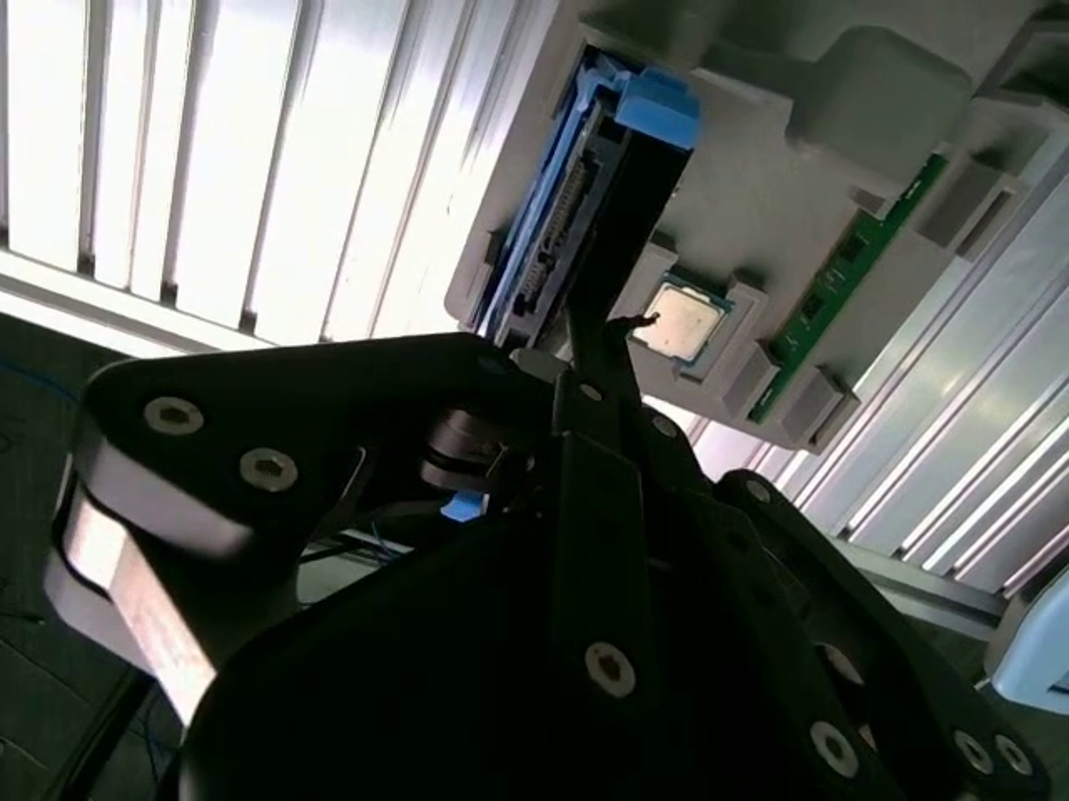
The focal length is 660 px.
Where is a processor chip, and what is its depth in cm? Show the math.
Pixel: (689, 317)
Endpoints: (661, 352), (698, 291)
Size in pixels = sqrt((698 - 661)^2 + (352 - 291)^2) = 71 px
Actual size: about 3.3 cm
Depth = focal length * actual size / size in pixels = 660 * 3.3 / 71 = 30.7 cm
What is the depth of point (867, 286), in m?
0.304
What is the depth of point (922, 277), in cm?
30.2
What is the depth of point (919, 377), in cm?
33.5
